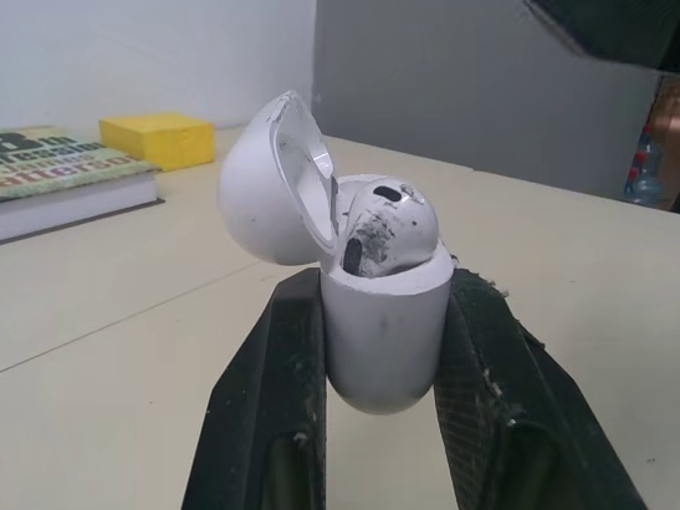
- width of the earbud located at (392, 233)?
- 1.4 centimeters
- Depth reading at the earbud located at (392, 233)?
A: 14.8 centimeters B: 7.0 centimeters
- B
